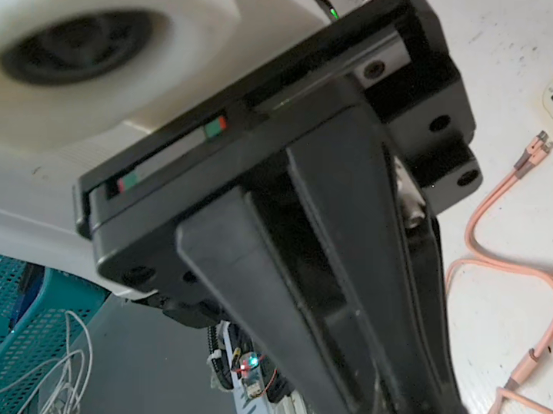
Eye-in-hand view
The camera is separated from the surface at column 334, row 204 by four inches.
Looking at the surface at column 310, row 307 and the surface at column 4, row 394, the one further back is the surface at column 4, row 394.
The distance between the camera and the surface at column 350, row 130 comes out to four inches.
